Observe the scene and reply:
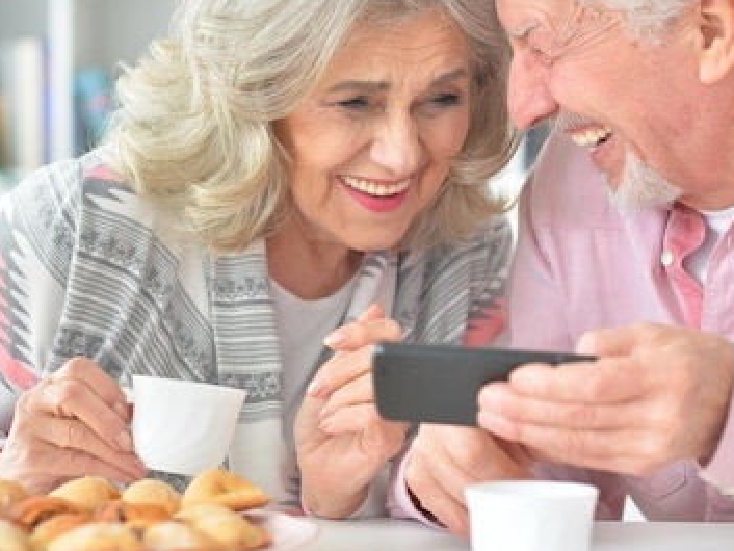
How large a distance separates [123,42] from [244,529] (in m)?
3.30

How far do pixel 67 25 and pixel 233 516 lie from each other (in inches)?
122

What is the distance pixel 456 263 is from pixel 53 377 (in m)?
0.62

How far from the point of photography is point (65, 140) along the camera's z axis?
4187 mm

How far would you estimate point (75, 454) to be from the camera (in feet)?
5.41

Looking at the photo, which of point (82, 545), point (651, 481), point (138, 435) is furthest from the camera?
point (651, 481)

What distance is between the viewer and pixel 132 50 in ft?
14.4

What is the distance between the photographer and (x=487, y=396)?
1.29 m

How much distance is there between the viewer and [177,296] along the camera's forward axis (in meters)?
1.97

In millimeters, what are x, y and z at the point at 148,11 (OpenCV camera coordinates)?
(-533, -645, 4357)

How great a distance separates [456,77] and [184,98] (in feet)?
1.03

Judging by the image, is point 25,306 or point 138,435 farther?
point 25,306

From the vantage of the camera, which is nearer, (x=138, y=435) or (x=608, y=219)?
(x=138, y=435)

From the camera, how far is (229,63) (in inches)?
75.1

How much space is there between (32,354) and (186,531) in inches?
29.7

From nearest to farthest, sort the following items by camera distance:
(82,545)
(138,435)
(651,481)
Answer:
(82,545)
(138,435)
(651,481)

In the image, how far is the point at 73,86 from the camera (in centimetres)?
420

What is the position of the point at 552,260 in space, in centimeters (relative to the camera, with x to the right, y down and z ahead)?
(20, -2, 192)

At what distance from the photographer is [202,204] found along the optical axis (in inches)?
75.8

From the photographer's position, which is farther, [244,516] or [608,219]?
[608,219]

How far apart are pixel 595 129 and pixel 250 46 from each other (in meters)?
0.37

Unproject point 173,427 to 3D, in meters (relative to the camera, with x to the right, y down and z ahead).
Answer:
(-0.16, 0.13, 1.48)

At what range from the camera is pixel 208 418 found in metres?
1.48
